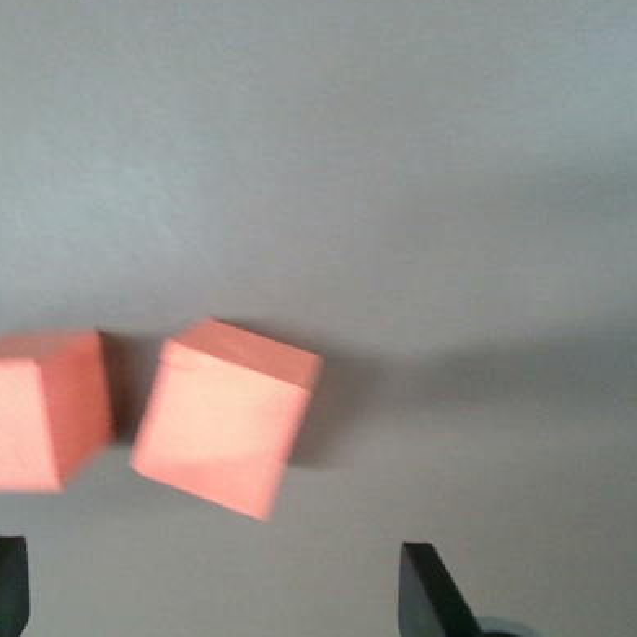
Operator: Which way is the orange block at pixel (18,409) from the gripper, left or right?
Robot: Left.
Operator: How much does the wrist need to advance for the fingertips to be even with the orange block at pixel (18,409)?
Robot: 4.5in.
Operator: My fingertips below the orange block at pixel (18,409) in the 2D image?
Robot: Yes.
